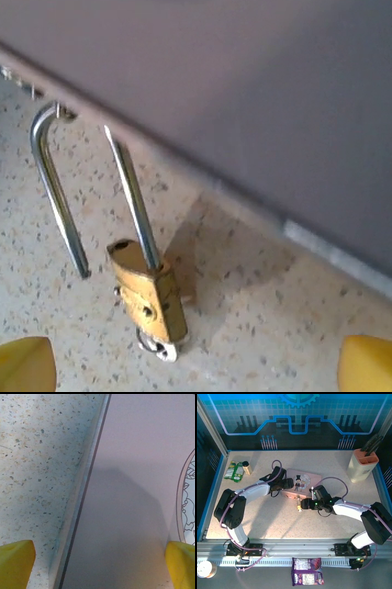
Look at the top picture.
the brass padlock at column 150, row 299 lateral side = left
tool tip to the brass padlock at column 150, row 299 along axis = 3.6 cm
